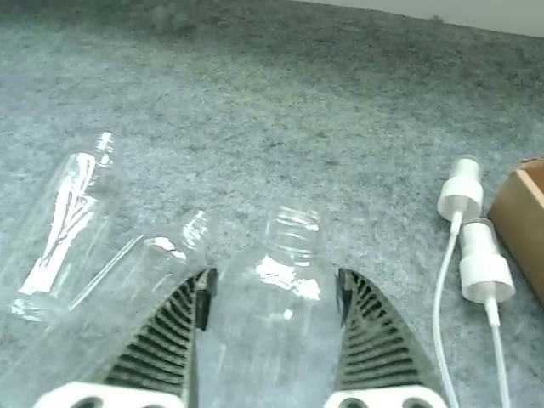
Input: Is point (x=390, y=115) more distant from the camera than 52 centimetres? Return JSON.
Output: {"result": false}
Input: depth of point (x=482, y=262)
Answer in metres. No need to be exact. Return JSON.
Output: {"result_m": 0.19}
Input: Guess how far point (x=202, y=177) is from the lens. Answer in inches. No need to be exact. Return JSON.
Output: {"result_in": 10}
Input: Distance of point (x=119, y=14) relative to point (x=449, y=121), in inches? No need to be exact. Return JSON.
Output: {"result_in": 13}
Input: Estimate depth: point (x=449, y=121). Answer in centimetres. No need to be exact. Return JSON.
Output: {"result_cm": 28}
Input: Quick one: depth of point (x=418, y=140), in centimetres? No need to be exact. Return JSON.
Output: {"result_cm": 27}
